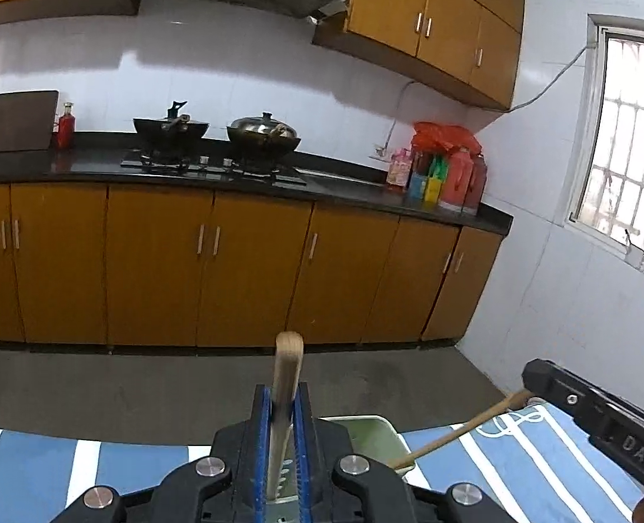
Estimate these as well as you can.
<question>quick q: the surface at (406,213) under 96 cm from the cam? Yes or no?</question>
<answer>no</answer>
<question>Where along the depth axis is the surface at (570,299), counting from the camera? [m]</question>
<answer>approximately 1.498 m</answer>
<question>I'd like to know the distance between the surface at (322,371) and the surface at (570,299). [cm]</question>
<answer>approximately 130.3 cm</answer>
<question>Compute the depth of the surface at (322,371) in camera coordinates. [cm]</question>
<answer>approximately 162.3 cm</answer>
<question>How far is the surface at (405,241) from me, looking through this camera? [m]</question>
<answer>approximately 1.654 m</answer>
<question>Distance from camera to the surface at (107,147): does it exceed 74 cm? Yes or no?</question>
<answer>yes</answer>
